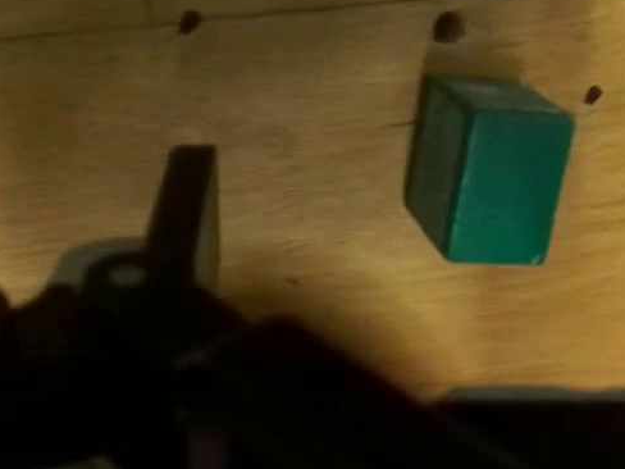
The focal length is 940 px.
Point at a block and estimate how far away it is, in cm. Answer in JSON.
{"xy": [507, 186], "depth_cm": 23.0}
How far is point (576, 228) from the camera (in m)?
0.274
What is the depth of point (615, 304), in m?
0.283
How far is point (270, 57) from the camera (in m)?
0.244
